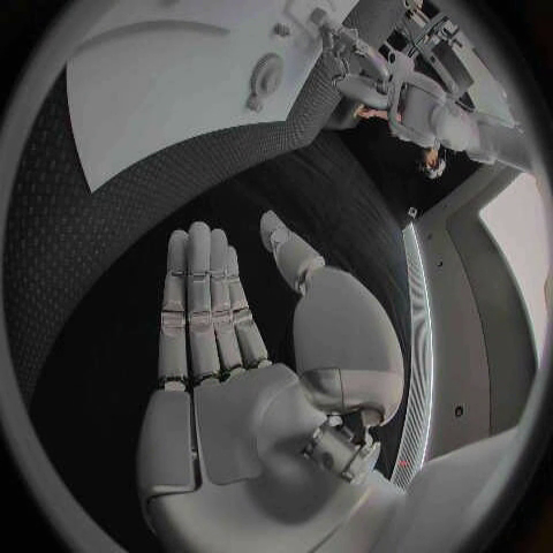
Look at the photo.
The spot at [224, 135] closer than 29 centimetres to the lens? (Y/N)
Y.

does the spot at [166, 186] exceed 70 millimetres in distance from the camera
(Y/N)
Y.

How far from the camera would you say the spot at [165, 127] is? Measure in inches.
4.4 inches.

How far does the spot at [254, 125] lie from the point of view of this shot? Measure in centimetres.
24.1 centimetres.

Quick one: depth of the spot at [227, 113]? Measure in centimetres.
17.1 centimetres.

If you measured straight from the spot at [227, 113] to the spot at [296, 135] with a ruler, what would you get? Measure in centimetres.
36.1 centimetres.

